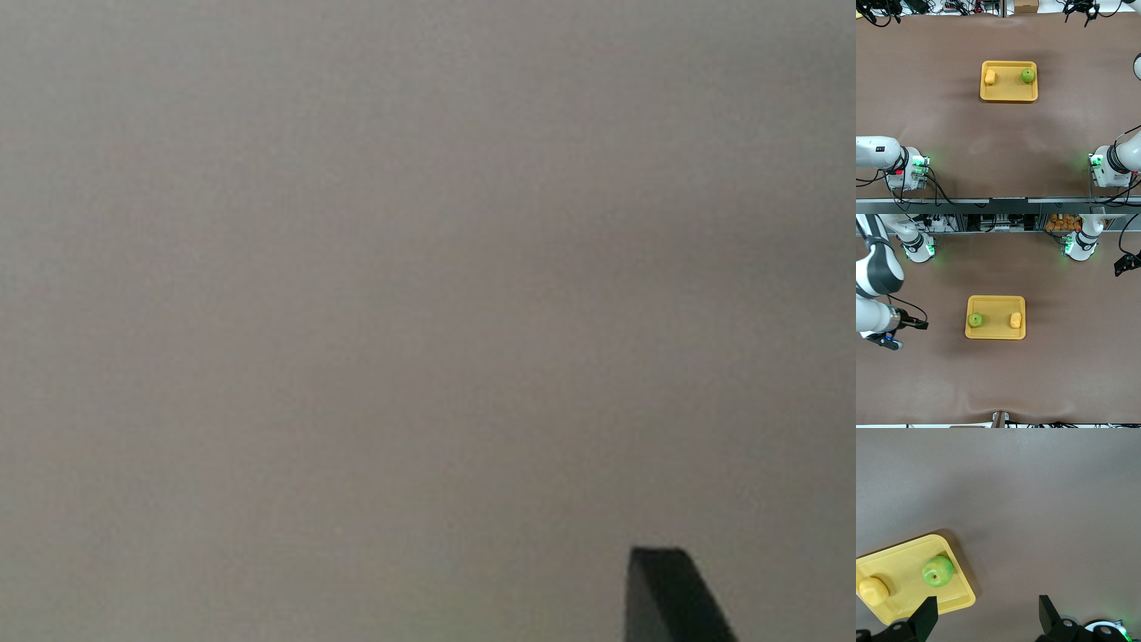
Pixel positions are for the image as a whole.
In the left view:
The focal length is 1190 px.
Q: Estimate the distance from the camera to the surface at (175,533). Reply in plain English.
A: Its depth is about 68.7cm.
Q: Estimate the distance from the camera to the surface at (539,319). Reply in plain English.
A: Its depth is about 63.4cm.
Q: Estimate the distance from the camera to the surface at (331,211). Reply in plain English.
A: Its depth is about 61.5cm.
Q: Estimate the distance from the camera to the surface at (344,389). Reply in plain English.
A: Its depth is about 65.1cm.
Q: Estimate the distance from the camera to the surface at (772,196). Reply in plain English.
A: Its depth is about 60.7cm.
